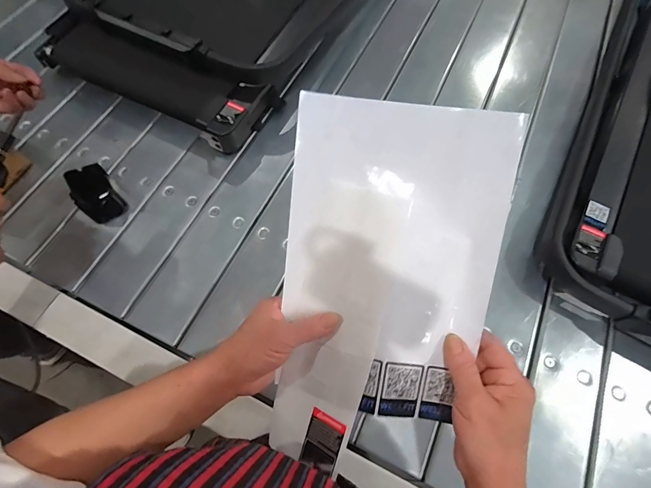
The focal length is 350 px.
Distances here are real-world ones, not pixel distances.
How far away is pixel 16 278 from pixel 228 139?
1.394 feet

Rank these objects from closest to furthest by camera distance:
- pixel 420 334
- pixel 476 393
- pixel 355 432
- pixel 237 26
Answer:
pixel 476 393, pixel 420 334, pixel 355 432, pixel 237 26

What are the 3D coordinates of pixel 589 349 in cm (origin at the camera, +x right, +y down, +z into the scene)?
(41.0, 16.4, 54.7)

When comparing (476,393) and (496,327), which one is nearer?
(476,393)

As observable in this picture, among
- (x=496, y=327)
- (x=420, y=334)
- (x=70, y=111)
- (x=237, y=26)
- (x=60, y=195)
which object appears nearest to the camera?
(x=420, y=334)

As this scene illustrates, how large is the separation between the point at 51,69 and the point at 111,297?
1.966ft

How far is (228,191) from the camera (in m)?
0.667

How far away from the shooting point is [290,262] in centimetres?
31.0

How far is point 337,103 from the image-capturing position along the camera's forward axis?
10.69 inches

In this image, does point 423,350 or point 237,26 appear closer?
point 423,350

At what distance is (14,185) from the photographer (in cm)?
66.5

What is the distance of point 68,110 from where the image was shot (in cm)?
75.5

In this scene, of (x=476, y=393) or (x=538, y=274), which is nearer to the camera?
(x=476, y=393)

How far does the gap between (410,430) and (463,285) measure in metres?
0.310

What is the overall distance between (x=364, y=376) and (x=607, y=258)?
47.1 centimetres

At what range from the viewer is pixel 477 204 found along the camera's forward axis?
0.278 metres

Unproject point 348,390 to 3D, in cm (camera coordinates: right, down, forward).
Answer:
(2.0, 12.7, 30.7)

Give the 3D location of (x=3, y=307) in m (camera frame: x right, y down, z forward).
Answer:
(-0.518, 0.102, 0.568)

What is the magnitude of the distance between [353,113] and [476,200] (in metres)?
0.118

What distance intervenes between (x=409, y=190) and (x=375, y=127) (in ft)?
0.187

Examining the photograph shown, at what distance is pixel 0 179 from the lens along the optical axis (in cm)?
44.8

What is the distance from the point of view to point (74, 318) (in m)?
0.562

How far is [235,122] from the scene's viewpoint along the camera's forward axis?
64.8 centimetres
